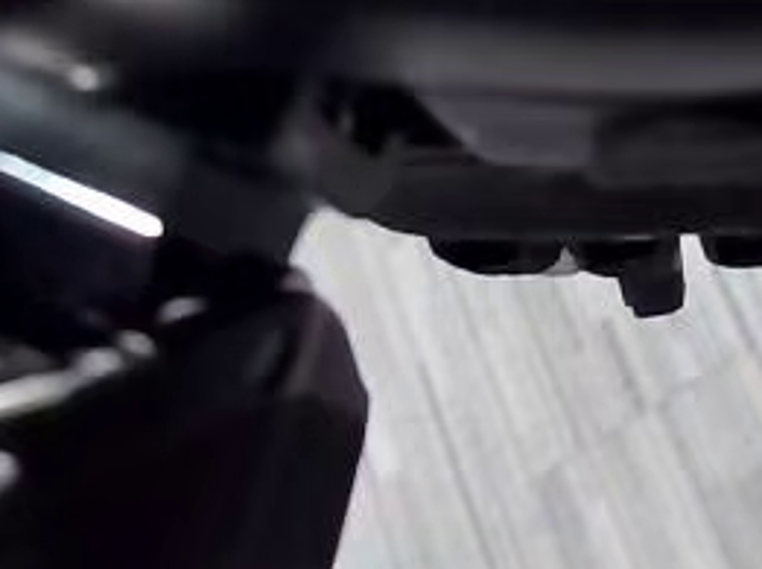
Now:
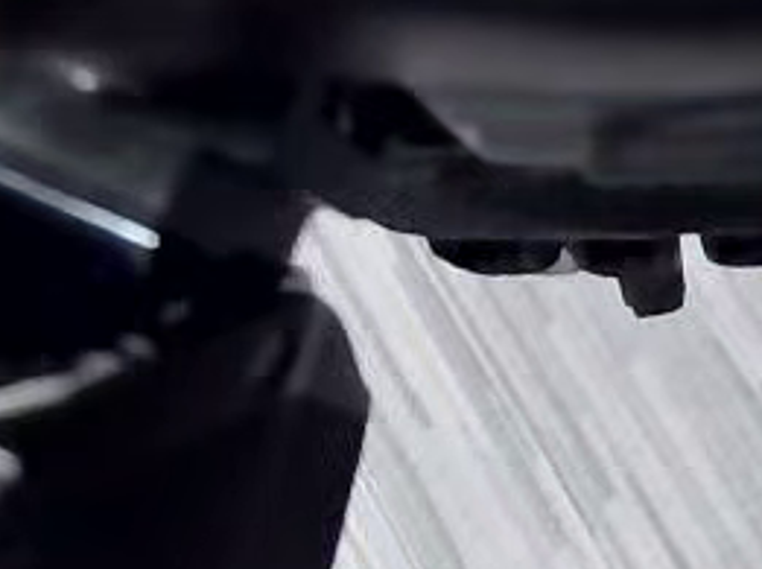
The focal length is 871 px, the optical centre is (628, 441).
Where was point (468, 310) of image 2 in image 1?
hidden
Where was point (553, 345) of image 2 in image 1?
hidden
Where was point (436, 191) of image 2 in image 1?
on the gripper
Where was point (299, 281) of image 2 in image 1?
on the gripper
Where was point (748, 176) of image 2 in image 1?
on the gripper
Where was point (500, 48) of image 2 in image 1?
on the gripper
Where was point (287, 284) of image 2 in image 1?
on the gripper
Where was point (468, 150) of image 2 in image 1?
on the gripper
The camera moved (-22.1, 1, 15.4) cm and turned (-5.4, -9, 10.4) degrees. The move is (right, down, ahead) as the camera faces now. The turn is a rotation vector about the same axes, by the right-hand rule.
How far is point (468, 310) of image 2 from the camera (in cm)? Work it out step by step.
Same point in image 1: hidden, so can't triangulate
Depth by eye ~ 104.1 cm
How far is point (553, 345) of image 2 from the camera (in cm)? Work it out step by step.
Same point in image 1: hidden, so can't triangulate
Depth by eye ~ 96.3 cm
